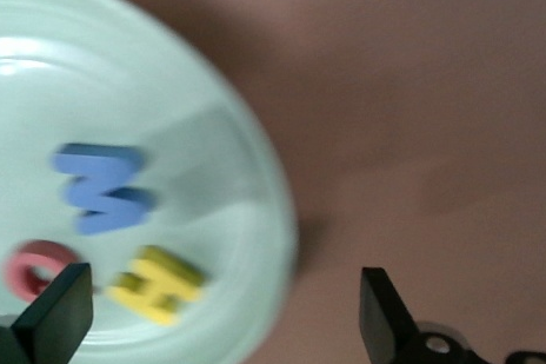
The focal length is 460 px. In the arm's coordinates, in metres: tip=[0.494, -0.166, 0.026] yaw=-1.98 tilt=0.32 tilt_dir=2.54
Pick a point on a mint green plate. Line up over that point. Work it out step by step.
Mint green plate: at (10, 59)
Going straight down, the gripper lands at: (233, 246)
Error right in the picture ~ -0.079 m
Error up in the picture ~ 0.078 m
Picture right, in the arm's axes = (cos(yaw), sin(yaw)) = (cos(-1.98), sin(-1.98)) = (-0.398, -0.917)
Picture up, in the arm's axes = (-sin(yaw), cos(yaw)) = (0.917, -0.398)
Move = error right * picture right + error up * picture up = -0.079 * (-0.398, -0.917) + 0.078 * (0.917, -0.398) = (0.103, 0.041) m
Target = tip + move = (0.494, -0.166) + (0.103, 0.041) = (0.597, -0.125) m
Distance to move = sqrt(0.103**2 + 0.041**2) = 0.111 m
Lined up to begin with (within 0.02 m)? 0.111 >= 0.02, so no
